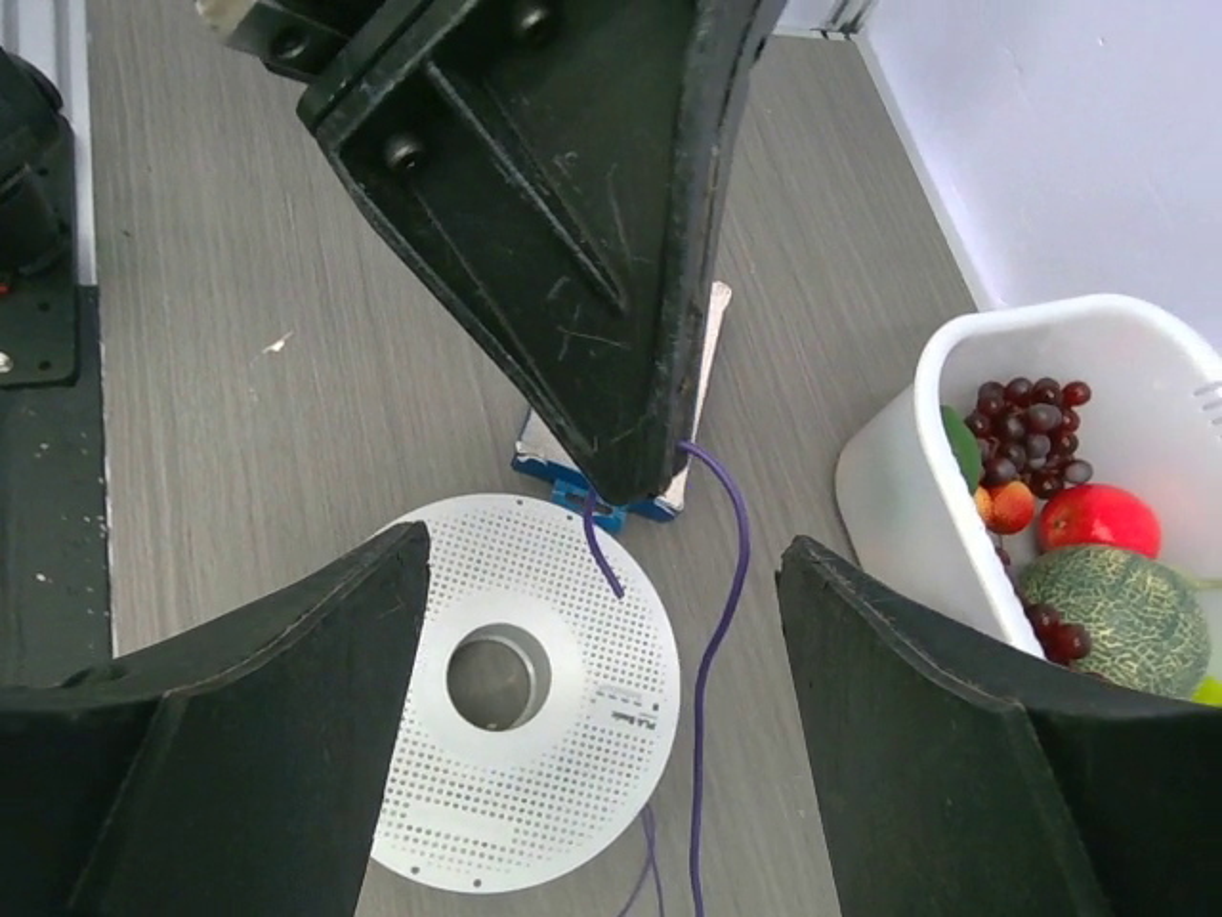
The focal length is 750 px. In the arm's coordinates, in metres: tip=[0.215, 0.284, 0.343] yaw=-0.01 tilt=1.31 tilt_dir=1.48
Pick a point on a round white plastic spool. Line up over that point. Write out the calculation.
Round white plastic spool: pixel (503, 810)
Spot straight below the gripper: (451, 697)
Error right in the picture ≈ 0.030 m
Error up in the picture ≈ -0.052 m
Picture right, in the arm's axes = (cos(yaw), sin(yaw)) = (cos(-0.01), sin(-0.01)) = (1.000, -0.010)
Picture up, in the arm's axes = (-sin(yaw), cos(yaw)) = (0.010, 1.000)
Move = error right * picture right + error up * picture up = 0.030 * (1.000, -0.010) + (-0.052) * (0.010, 1.000) = (0.029, -0.052) m
Goal = tip + move = (0.215, 0.284) + (0.029, -0.052) = (0.244, 0.232) m
Length of the move = sqrt(0.029^2 + (-0.052)^2) = 0.060 m
Already lined up (within 0.02 m)? 0.060 >= 0.02, so no
